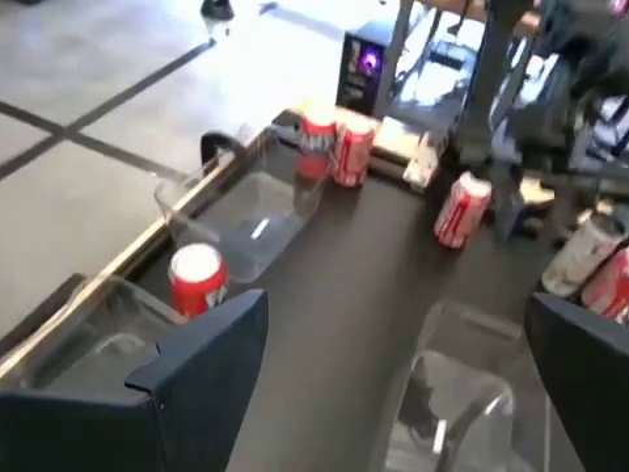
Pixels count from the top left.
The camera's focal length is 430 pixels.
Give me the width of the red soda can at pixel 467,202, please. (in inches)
2.4 in.

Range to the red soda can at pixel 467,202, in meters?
0.679 m.

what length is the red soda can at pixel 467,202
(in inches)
5.1 in.

